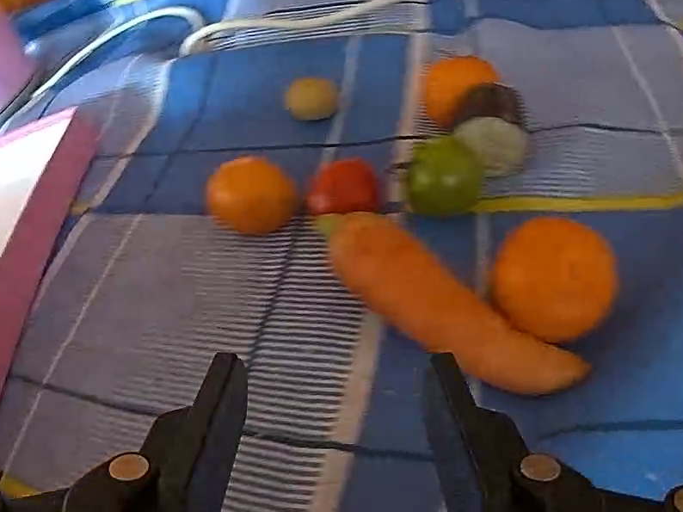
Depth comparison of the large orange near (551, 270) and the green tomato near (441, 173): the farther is the green tomato.
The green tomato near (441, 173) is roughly 3.1 cm across.
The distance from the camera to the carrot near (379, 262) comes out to 17.8 cm.
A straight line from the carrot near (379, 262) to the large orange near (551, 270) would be 5.7 cm long.
